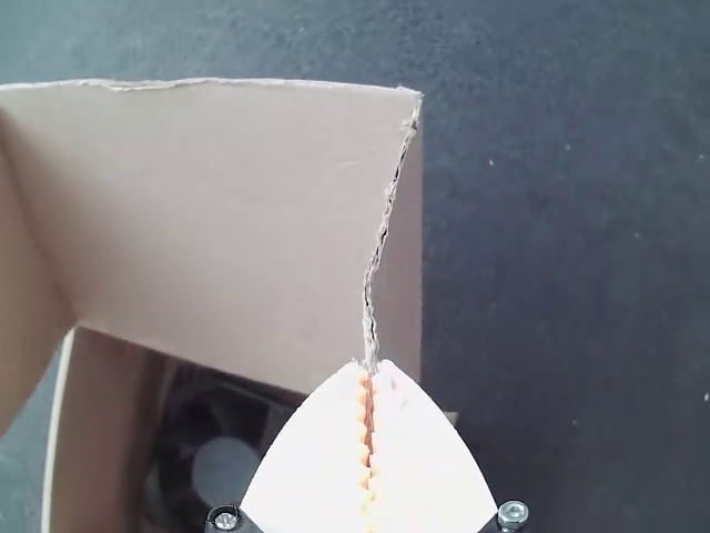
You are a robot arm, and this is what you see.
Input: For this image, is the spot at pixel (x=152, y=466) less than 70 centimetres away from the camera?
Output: Yep.
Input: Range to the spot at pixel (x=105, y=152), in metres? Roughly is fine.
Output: Roughly 0.19 metres.
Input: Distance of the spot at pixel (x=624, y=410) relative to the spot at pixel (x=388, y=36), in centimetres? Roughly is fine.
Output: Roughly 26 centimetres.
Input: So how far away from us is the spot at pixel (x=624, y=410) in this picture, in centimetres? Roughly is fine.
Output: Roughly 28 centimetres.
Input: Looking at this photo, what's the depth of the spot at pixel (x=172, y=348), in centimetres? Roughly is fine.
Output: Roughly 25 centimetres.
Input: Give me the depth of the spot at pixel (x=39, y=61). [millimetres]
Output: Roughly 435 millimetres.
